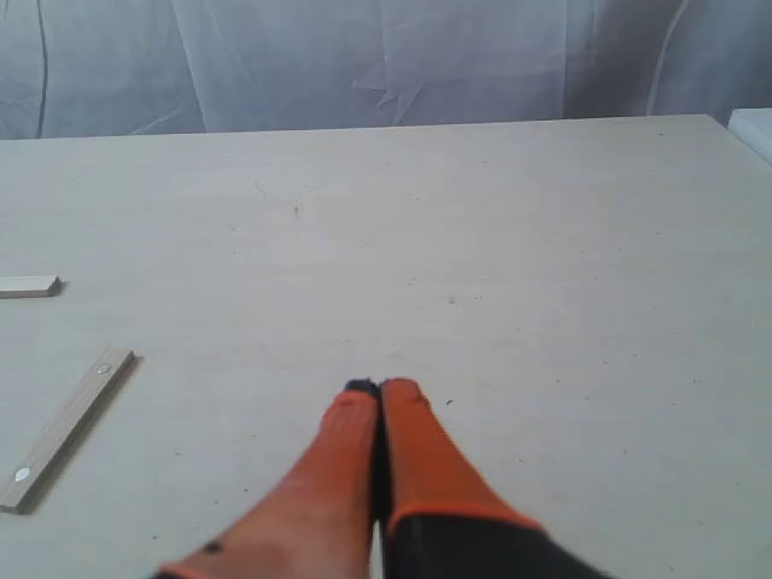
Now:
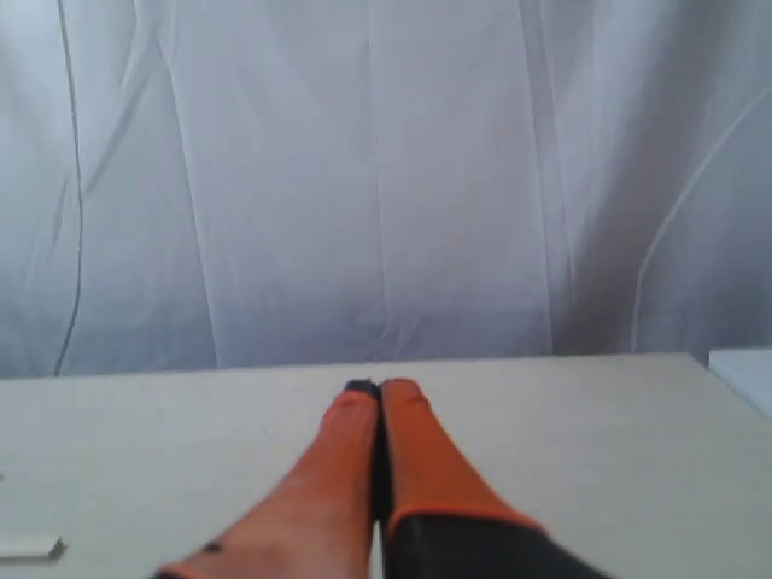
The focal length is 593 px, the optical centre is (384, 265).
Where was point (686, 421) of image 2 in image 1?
[700, 179]
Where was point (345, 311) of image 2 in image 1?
[340, 74]
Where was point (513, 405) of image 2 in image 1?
[518, 167]
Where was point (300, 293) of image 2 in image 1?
[290, 53]
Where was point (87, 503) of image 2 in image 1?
[84, 256]
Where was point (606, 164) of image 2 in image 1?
out of view
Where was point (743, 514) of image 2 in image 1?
[748, 263]
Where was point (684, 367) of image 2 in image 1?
[703, 128]
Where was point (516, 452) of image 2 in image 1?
[520, 210]
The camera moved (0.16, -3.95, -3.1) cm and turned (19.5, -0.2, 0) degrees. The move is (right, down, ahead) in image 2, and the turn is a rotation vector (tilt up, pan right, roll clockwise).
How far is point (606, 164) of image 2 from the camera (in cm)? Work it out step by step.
In image 1: out of view, so can't triangulate
Depth by eye: about 74.5 cm
